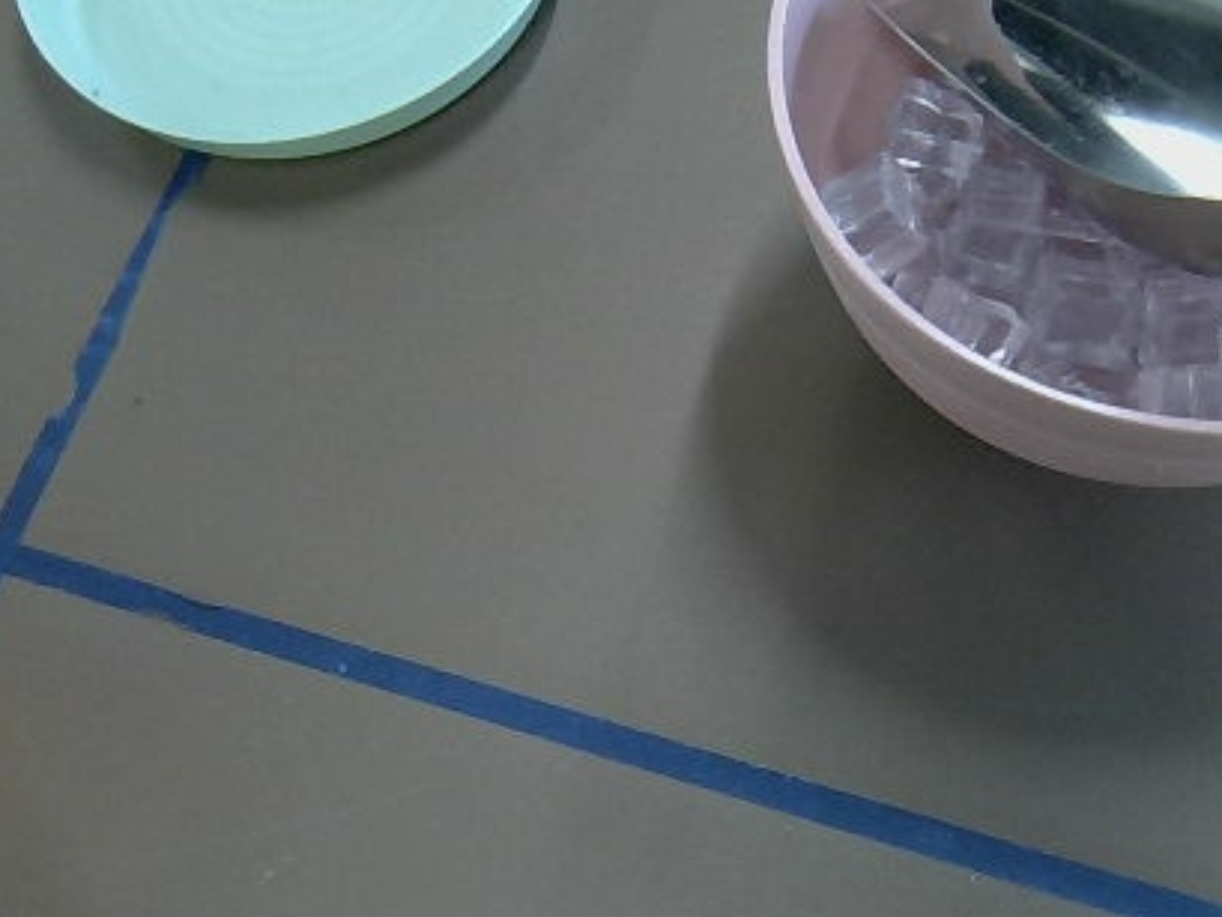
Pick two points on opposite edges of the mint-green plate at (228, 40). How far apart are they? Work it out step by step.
True size ≈ 15.5 cm
Edges: (37, 43), (512, 43)
Apparent size = 512 − 37 = 475 px
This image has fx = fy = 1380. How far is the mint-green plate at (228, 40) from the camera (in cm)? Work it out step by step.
Distance = focal length × true size ÷ apparent size = 1380 × 15.5 ÷ 475 = 45.0 cm
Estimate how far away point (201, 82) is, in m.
0.445
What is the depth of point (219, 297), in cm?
42.4
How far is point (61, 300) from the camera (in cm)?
42.8
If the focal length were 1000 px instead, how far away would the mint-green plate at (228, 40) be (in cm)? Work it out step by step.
Distance = focal length × true size ÷ apparent size = 1000 × 15.5 ÷ 475 = 32.6 cm
